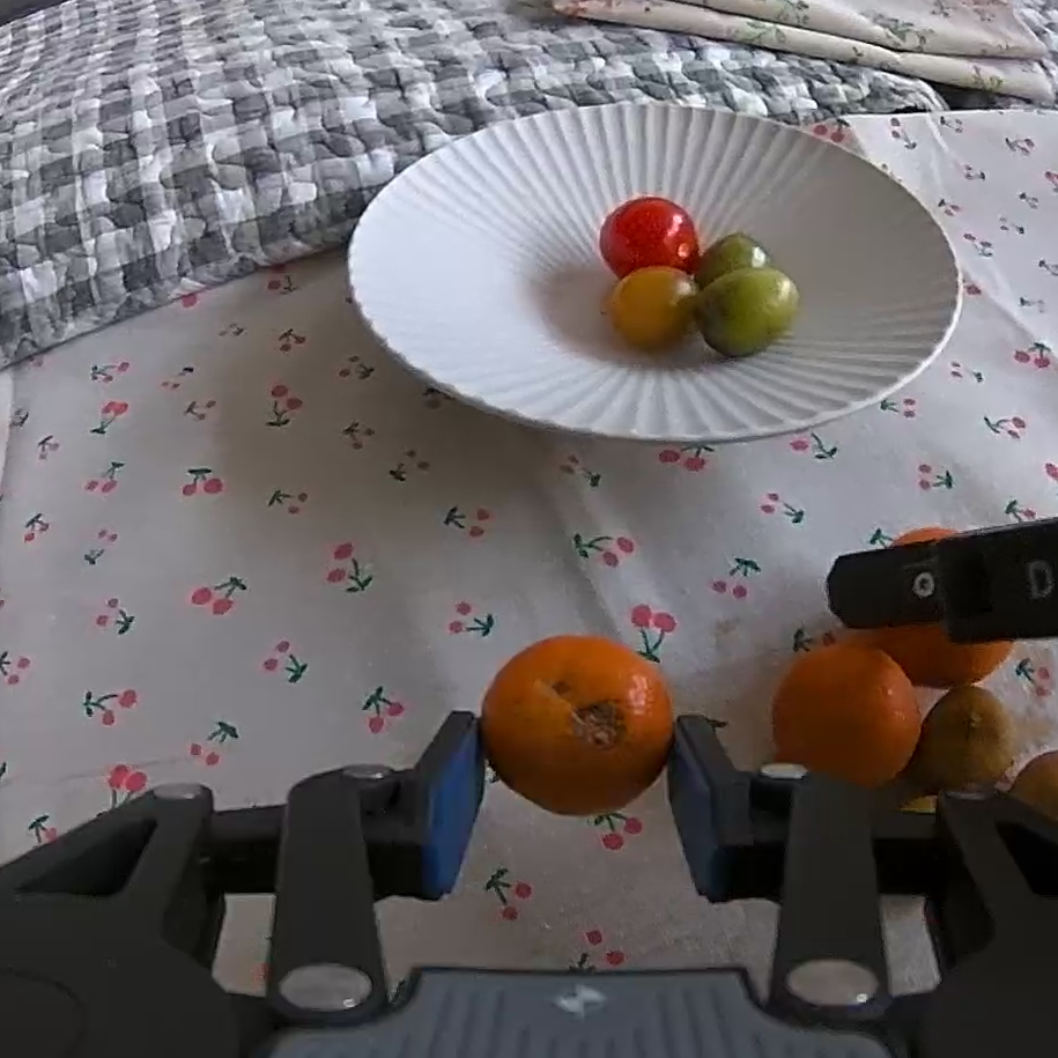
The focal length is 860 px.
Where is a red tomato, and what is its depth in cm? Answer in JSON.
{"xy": [648, 237], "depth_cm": 29.4}
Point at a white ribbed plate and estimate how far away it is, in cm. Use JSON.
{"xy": [474, 298], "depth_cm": 29.2}
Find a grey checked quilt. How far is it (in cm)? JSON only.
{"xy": [127, 137], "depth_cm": 32.1}
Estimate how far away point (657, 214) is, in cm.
29.5
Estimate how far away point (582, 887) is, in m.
0.185
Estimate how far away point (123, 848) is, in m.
0.078
